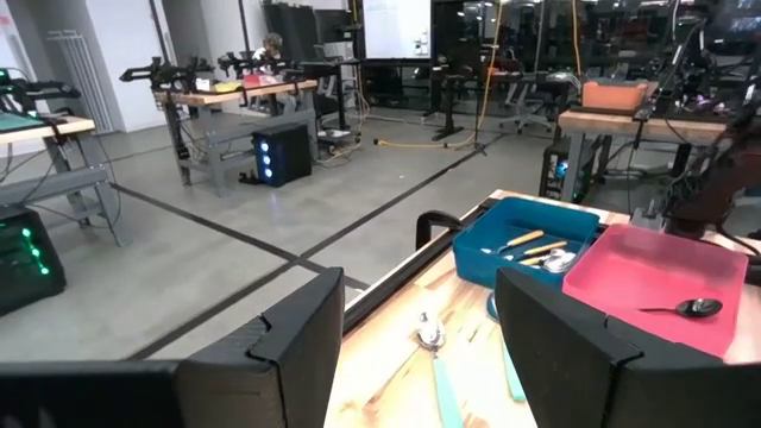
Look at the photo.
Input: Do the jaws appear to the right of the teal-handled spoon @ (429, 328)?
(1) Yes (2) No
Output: (2) No
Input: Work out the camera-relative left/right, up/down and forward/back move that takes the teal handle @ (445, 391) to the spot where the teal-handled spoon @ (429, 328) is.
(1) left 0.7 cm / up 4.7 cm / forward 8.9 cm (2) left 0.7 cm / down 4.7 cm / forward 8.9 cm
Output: (1) left 0.7 cm / up 4.7 cm / forward 8.9 cm
